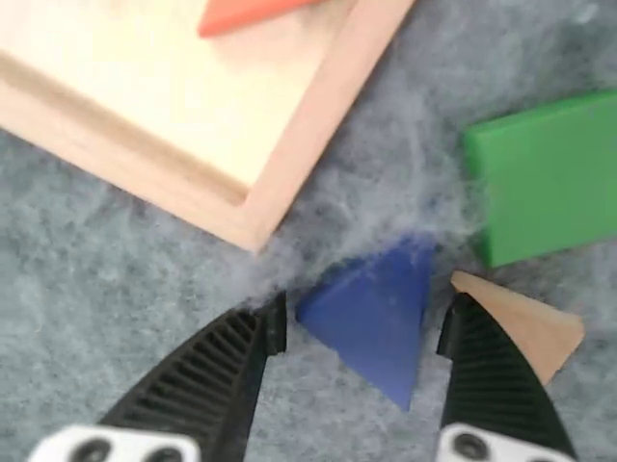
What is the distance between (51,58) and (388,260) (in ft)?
0.302

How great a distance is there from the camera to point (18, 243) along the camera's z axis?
117mm

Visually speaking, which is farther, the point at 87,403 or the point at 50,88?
the point at 87,403

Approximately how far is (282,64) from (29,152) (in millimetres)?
67

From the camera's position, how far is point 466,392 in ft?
0.289

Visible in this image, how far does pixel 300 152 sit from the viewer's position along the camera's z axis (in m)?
0.098

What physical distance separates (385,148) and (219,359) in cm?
6.3

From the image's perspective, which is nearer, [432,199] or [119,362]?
[432,199]

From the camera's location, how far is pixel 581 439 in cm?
14.4

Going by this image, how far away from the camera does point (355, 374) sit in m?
0.134

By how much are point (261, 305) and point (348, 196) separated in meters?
0.038

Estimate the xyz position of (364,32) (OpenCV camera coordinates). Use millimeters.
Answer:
(10, -41, 89)

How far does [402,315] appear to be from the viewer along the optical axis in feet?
0.381

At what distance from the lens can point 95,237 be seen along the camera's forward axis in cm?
11.7

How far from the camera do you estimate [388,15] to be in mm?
88

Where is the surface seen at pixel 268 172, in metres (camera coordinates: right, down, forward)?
(-0.011, -0.014, 0.100)

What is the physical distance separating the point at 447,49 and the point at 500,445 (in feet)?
0.265

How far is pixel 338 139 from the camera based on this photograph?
0.349 ft

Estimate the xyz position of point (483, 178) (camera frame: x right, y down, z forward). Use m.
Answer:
(0.038, -0.012, 0.101)

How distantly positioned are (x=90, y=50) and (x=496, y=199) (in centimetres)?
9.9
